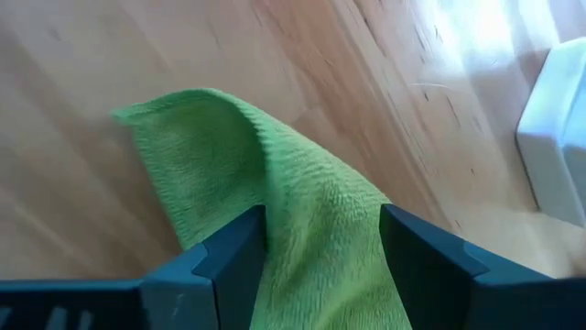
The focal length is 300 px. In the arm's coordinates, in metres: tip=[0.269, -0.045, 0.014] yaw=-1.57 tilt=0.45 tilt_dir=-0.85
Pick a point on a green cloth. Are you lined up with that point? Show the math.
Green cloth: pixel (229, 159)
Going straight down, the gripper lands at: (319, 213)
Gap right in the picture: about -0.031 m
Gap up in the picture: about 0.020 m
Picture right, in the arm's axes = (cos(yaw), sin(yaw)) = (cos(-1.57), sin(-1.57)) = (0.001, -1.000)
Picture up, in the arm's axes = (-sin(yaw), cos(yaw)) = (1.000, 0.001)
Move = gap right * picture right + gap up * picture up = -0.031 * (0.001, -1.000) + 0.020 * (1.000, 0.001) = (0.020, 0.031) m
Goal = tip + move = (0.269, -0.045) + (0.020, 0.031) = (0.289, -0.014) m
Length of the move = sqrt(0.020^2 + 0.031^2) = 0.037 m
Lined up (within 0.02 m)? 0.037 >= 0.02, so no
